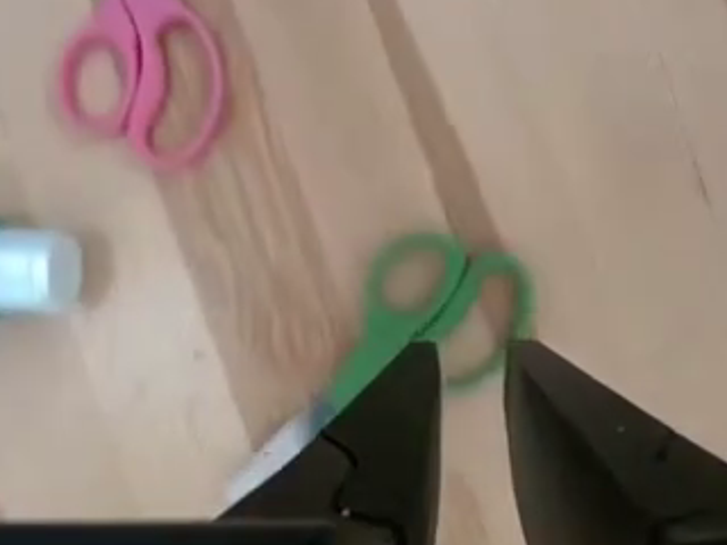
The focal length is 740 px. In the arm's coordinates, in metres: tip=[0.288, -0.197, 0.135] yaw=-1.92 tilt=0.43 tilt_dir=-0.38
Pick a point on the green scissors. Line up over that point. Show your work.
Green scissors: at (396, 325)
Going straight down, the gripper lands at: (440, 339)
Error right in the picture: about -0.015 m
Error up in the picture: about 0.005 m
Picture right, in the arm's axes = (cos(yaw), sin(yaw)) = (cos(-1.92), sin(-1.92)) = (-0.342, -0.940)
Picture up, in the arm's axes = (-sin(yaw), cos(yaw)) = (0.940, -0.342)
Move = error right * picture right + error up * picture up = -0.015 * (-0.342, -0.940) + 0.005 * (0.940, -0.342) = (0.010, 0.012) m
Target = tip + move = (0.288, -0.197) + (0.010, 0.012) = (0.298, -0.185) m
Length of the move = sqrt(0.010^2 + 0.012^2) = 0.016 m
Lined up before the move (within 0.02 m)? 0.016 < 0.02, so yes
